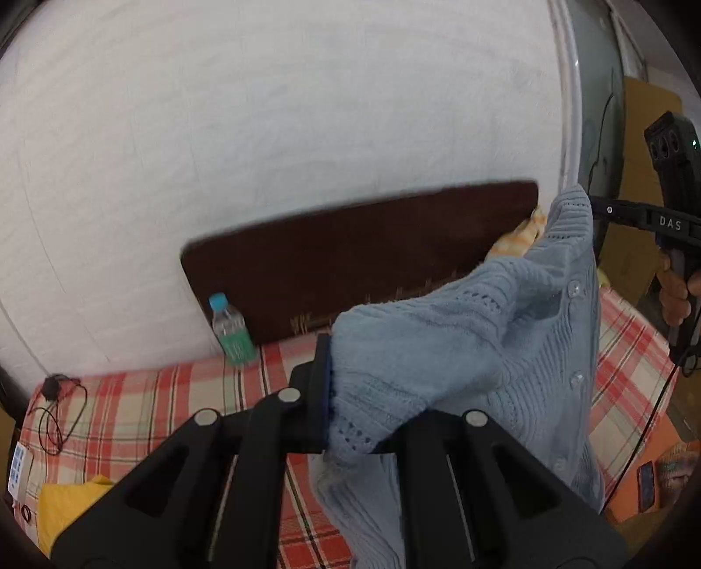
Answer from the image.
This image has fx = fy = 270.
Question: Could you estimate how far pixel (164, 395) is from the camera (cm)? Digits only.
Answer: 42.4

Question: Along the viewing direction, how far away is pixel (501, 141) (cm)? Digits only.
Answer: 47.2

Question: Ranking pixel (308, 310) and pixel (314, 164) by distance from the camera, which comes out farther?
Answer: pixel (308, 310)

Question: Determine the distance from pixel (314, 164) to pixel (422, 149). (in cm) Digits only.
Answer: 19.4

